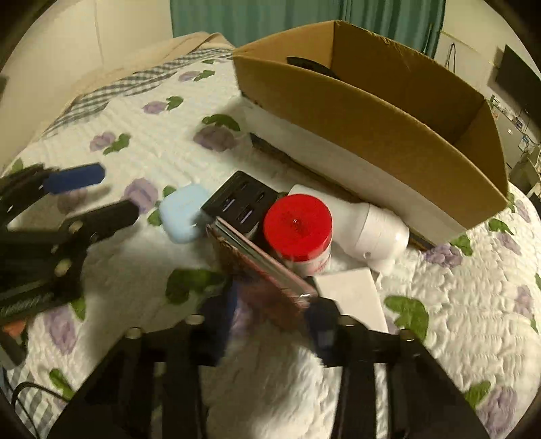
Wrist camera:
Q1. Tell me the distance between the camera and point [280, 54].
A1. 14.5 cm

Q2. Straight-line distance, point [334, 64] to point [250, 74]?
A2. 18.6 cm

Q3. i need the depth for point [250, 74]
A3. 12.1 cm

Q4. Which is nearer to the camera, would you say: point [334, 64] or point [148, 275]?
A4. point [148, 275]

Q5. Figure out whether point [428, 128] or point [223, 64] is nearer the camera.
A5. point [428, 128]

Q6. Checking: how far is point [384, 225] from my camera right now?
A6. 13.0 cm

